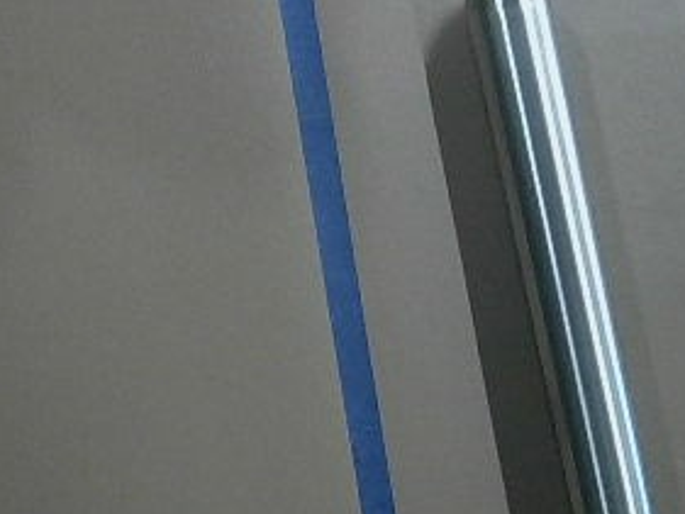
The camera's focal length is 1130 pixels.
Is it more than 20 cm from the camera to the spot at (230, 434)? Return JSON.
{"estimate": true}

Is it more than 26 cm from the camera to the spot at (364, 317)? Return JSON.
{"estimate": true}

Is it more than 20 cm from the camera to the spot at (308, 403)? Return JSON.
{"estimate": true}

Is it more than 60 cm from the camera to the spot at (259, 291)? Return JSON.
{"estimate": false}

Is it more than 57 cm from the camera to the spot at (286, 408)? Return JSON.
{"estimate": false}

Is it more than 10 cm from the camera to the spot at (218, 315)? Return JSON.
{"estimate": true}

